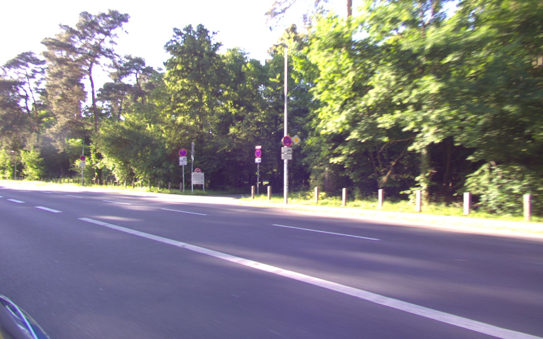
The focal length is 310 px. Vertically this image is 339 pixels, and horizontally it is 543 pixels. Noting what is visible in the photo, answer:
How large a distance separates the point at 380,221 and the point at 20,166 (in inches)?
2870

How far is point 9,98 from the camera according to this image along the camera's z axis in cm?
4876

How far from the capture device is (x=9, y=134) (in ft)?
162

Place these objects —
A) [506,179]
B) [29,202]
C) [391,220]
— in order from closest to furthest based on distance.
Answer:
[391,220] → [506,179] → [29,202]

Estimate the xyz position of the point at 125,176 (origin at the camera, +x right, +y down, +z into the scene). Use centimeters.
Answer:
(-1531, 72, 3281)

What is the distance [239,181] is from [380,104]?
2321cm

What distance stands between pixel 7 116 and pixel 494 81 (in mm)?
65713

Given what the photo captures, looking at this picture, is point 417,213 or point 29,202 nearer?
point 417,213

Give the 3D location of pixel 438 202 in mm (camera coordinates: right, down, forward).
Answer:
(7875, 1494, 14647)

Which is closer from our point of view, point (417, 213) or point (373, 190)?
point (417, 213)

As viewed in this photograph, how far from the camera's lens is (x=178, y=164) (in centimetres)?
2446

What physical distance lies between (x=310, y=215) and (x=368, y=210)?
4.07 m

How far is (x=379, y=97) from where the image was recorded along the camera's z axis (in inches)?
543

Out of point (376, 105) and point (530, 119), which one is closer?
point (530, 119)

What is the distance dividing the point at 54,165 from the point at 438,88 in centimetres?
5987

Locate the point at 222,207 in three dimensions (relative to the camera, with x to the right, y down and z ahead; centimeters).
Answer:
(-211, 157, 1330)

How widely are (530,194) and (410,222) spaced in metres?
5.89

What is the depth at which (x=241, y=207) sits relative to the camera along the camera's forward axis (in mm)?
13142

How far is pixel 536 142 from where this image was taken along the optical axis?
11936mm

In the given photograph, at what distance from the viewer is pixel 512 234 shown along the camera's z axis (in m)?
7.23

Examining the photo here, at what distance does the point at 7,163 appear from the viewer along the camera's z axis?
60.0m

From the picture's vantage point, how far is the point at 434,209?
42.6 feet

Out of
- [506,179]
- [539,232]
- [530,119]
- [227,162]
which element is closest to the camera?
[539,232]
